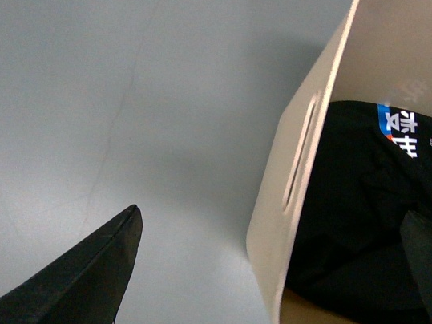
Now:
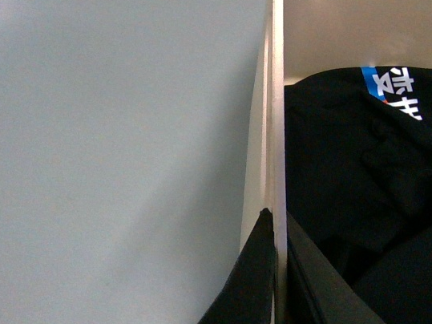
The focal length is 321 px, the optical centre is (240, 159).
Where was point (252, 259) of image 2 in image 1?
on the gripper
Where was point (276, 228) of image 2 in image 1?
on the gripper
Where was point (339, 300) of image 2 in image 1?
on the gripper
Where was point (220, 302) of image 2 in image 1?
on the gripper
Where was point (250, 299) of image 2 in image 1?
on the gripper
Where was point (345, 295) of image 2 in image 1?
on the gripper
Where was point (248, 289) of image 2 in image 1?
on the gripper
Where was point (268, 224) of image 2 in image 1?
on the gripper
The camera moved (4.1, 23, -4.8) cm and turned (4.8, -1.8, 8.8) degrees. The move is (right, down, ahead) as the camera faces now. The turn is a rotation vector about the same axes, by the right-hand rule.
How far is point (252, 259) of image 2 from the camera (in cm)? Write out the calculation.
Same point in image 1: it moves with the camera, so can't triangulate
Estimated depth ≈ 7.4 cm
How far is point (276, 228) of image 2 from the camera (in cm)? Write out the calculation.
Same point in image 1: it moves with the camera, so can't triangulate
Estimated depth ≈ 8.4 cm
